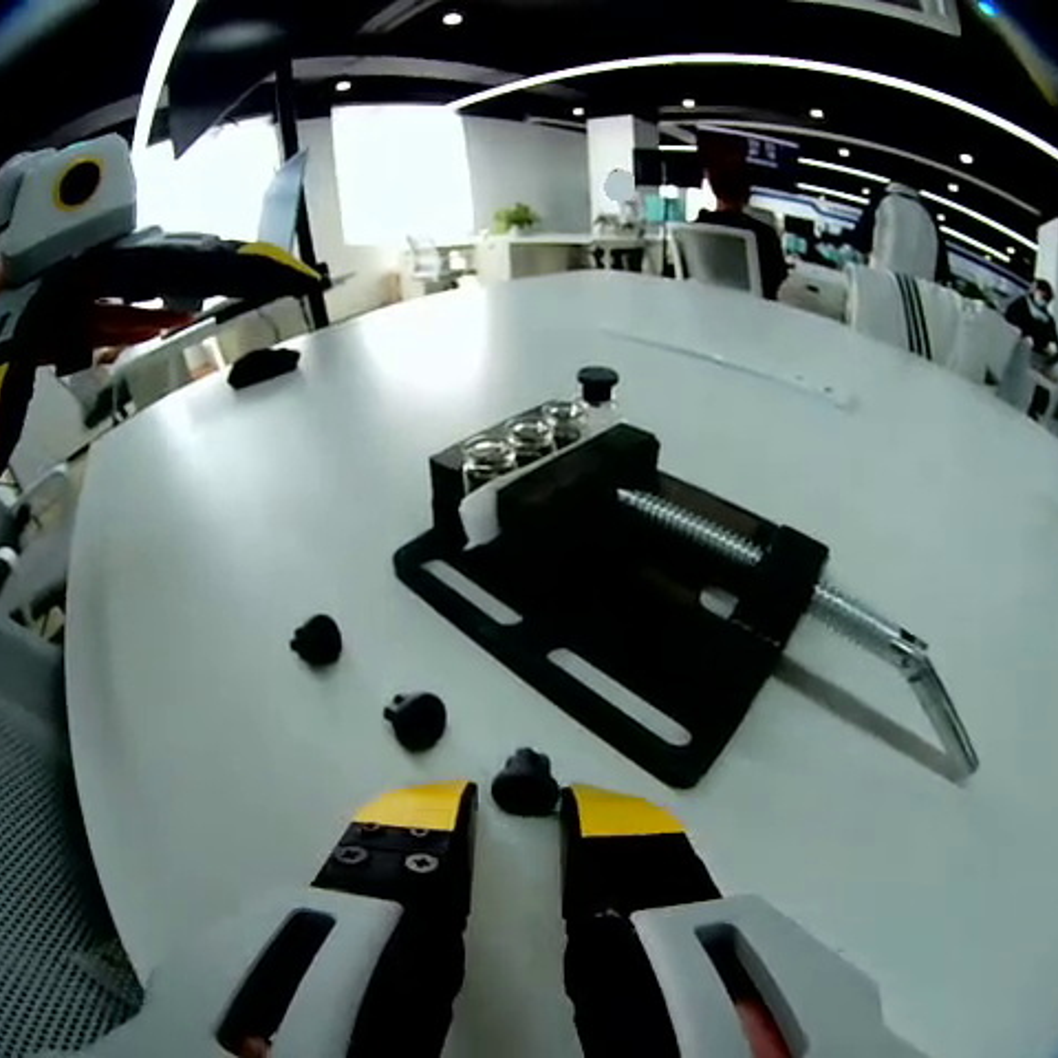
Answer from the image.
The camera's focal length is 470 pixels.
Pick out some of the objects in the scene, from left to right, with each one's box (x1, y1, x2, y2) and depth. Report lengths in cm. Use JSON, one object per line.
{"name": "computer monitor", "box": [258, 150, 306, 251], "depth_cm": 59.3}
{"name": "black rubber stopper", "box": [291, 615, 344, 668], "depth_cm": 16.0}
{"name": "black rubber stopper", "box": [384, 692, 447, 752], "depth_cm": 13.5}
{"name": "white office chair", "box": [406, 236, 461, 293], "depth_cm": 369.8}
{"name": "small glass vial", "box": [463, 436, 518, 492], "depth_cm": 17.2}
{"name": "black rubber stopper", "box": [492, 747, 560, 816], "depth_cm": 11.8}
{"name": "green potted plant", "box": [494, 203, 540, 234], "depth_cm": 348.6}
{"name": "small glass vial", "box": [507, 417, 555, 467], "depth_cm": 18.0}
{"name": "small glass vial", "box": [540, 401, 586, 450], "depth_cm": 19.0}
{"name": "black rubber stopper", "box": [577, 366, 619, 406], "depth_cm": 18.9}
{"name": "small glass vial", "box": [577, 366, 619, 434], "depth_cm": 18.9}

